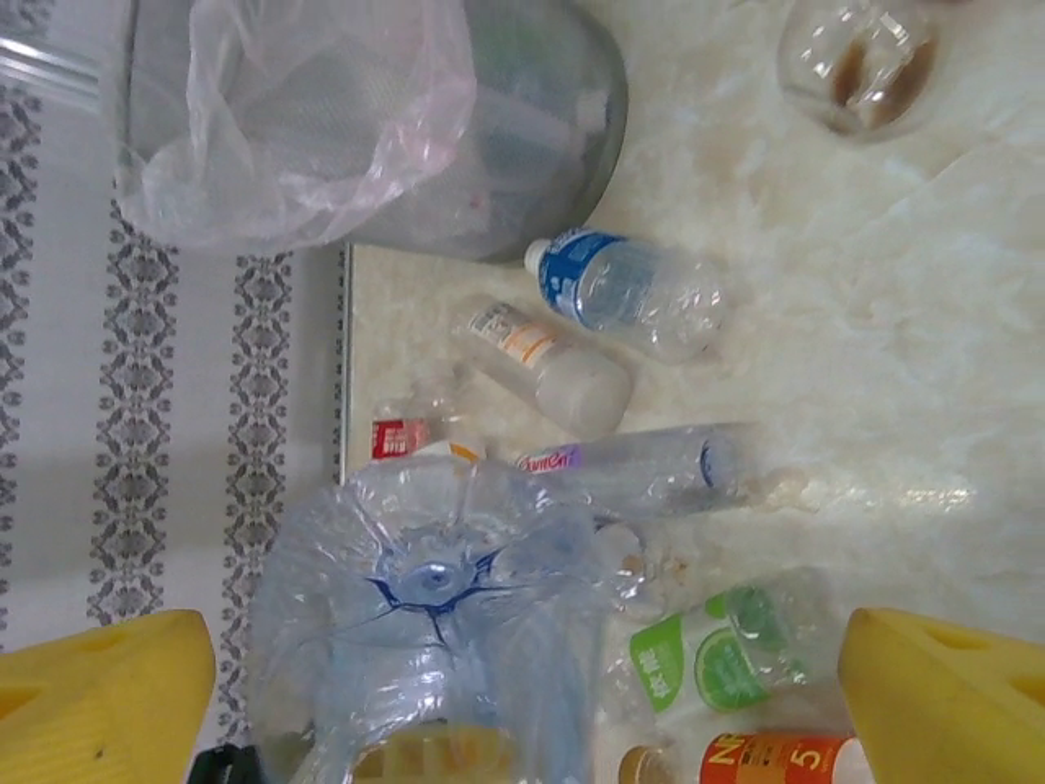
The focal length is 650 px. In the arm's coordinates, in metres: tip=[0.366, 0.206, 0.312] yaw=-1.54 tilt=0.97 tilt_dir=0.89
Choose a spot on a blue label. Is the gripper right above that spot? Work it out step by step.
Blue label: pixel (564, 265)
Where the gripper would land: (1006, 526)
Offset right in the picture: about -0.214 m
Offset up in the picture: about 0.162 m
Picture right, in the arm's axes = (cos(yaw), sin(yaw)) = (cos(-1.54), sin(-1.54)) = (0.031, -1.000)
Picture up, in the arm's axes = (-sin(yaw), cos(yaw)) = (1.000, 0.031)
Move = offset right * picture right + offset up * picture up = -0.214 * (0.031, -1.000) + 0.162 * (1.000, 0.031) = (0.155, 0.219) m
Target = tip + move = (0.366, 0.206) + (0.155, 0.219) = (0.521, 0.425) m
Distance to move = sqrt(0.155^2 + 0.219^2) = 0.268 m
Lined up (within 0.02 m)? 0.268 >= 0.02, so no
